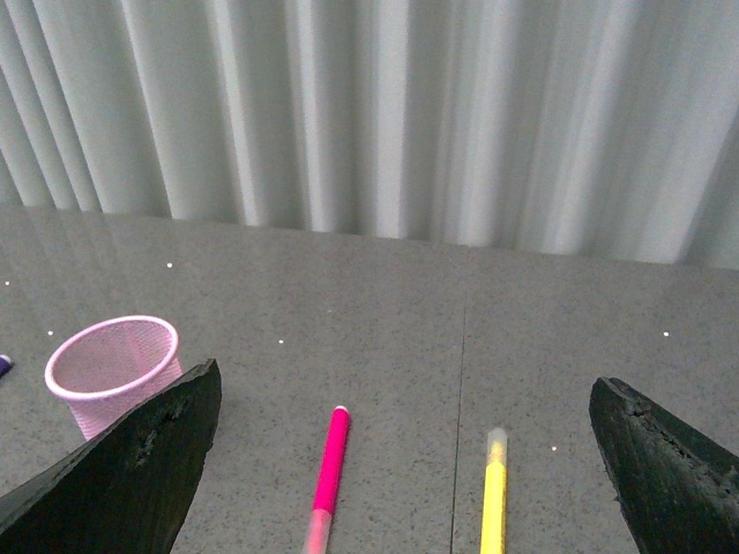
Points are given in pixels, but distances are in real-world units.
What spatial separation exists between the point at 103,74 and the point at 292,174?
0.308 metres

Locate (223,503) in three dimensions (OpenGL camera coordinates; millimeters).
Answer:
(-106, -161, -332)

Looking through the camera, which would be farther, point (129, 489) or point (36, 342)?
point (36, 342)

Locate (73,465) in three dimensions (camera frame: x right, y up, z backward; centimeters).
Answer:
(-4.4, -2.7, -6.7)

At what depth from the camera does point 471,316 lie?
0.529 meters

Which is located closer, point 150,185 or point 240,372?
point 240,372

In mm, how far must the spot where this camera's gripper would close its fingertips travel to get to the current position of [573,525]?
292

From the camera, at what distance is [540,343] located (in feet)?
1.601

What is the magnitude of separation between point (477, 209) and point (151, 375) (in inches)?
19.79

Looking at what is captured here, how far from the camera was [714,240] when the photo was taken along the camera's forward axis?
2.067 ft

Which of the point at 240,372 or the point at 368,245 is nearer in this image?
the point at 240,372

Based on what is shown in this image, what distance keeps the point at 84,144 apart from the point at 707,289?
0.920 m

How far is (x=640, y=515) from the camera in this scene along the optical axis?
0.084 metres

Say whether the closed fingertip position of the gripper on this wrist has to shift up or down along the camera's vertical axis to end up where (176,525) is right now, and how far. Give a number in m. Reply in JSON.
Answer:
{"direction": "down", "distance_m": 0.022}

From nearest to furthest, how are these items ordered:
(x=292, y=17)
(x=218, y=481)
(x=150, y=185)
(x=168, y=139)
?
(x=218, y=481)
(x=292, y=17)
(x=168, y=139)
(x=150, y=185)

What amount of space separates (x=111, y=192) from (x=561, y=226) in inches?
28.31

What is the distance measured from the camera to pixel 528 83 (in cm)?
59.2

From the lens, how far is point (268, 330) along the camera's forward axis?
0.510 metres

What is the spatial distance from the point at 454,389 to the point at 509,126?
37.7cm

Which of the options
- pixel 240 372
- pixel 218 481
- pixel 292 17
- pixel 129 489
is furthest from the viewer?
pixel 292 17

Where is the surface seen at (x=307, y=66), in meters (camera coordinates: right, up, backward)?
(-0.083, 0.289, -0.612)

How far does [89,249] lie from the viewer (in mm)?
678

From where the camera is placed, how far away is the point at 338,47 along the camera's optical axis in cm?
61.0

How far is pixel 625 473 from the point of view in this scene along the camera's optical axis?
87mm

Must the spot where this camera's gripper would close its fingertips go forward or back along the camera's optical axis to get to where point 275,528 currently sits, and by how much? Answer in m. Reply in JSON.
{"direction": "forward", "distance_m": 0.216}

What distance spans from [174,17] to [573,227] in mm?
625

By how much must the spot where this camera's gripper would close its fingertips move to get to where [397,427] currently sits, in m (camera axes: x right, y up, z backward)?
(0.016, -0.101, -0.291)
